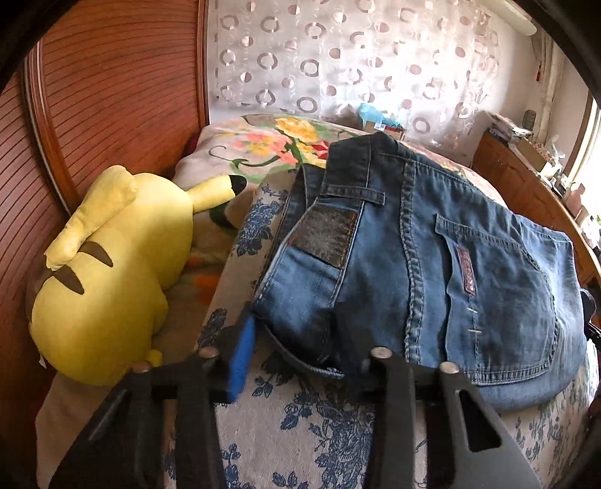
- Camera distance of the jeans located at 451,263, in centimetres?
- around 15.8 centimetres
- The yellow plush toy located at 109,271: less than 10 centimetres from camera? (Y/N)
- N
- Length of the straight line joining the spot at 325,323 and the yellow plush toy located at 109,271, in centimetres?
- around 26.1 centimetres
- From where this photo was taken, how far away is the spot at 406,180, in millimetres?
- around 188 millimetres
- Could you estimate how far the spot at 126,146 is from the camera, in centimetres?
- around 44.0 centimetres
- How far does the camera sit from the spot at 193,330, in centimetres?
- around 31.9 centimetres
